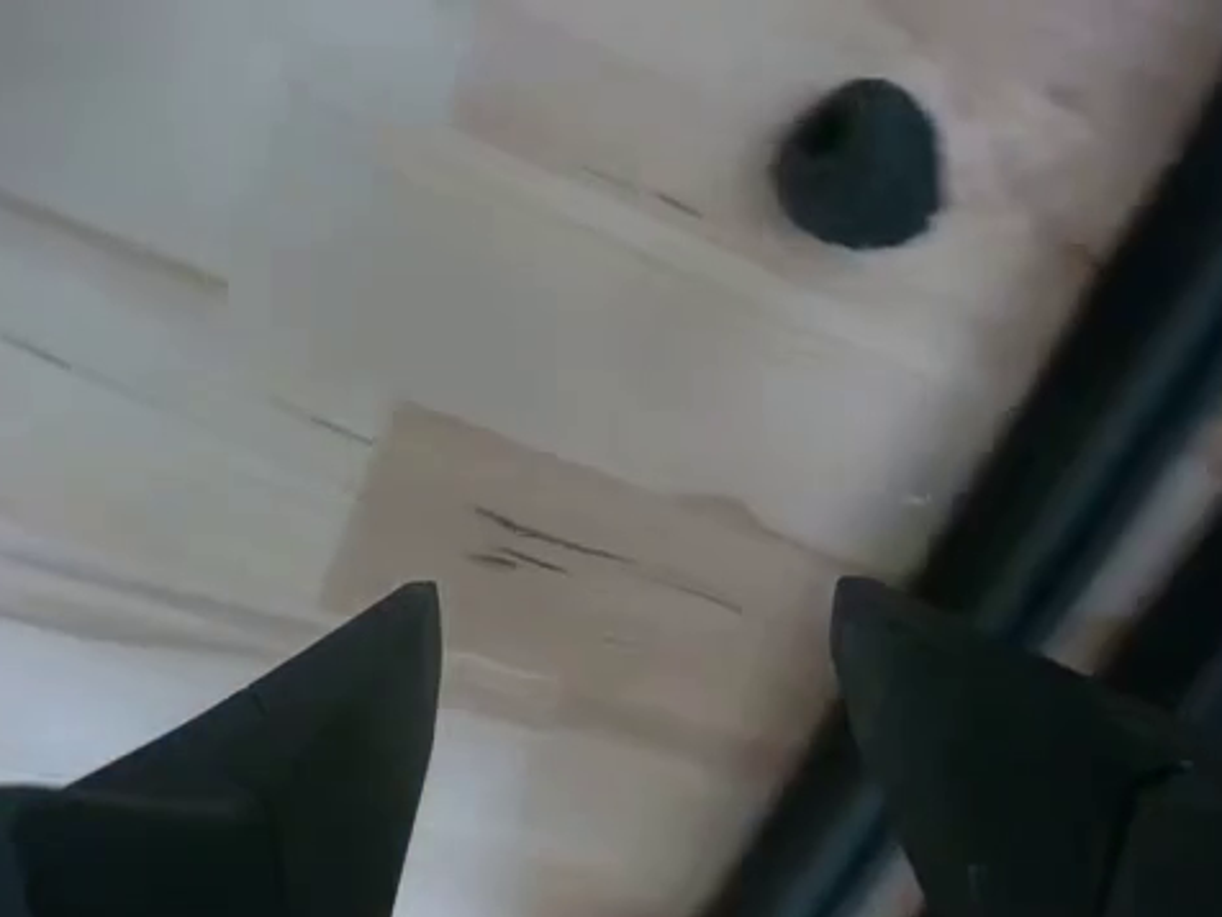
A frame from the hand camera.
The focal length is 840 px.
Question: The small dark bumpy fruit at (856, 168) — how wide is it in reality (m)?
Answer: about 0.024 metres

